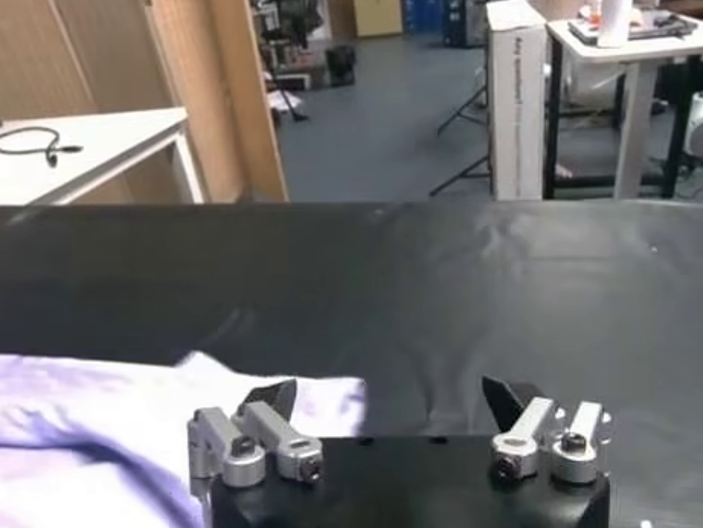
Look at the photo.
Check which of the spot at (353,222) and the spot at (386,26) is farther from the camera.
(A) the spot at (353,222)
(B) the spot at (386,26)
(B) the spot at (386,26)
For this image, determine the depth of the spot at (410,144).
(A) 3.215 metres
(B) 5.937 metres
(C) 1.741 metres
(A) 3.215 metres
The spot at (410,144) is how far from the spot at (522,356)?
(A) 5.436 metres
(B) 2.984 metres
(B) 2.984 metres
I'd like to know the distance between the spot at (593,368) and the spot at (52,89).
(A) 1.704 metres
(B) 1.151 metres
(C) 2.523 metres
(C) 2.523 metres
